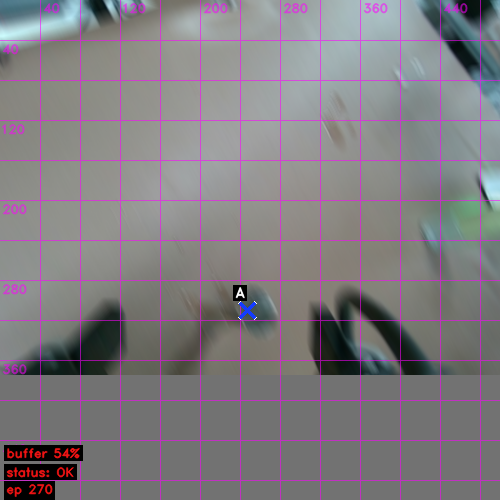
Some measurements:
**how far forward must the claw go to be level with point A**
roughly 20.1 centimetres

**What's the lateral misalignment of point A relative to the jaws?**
2.2 centimetres to the right

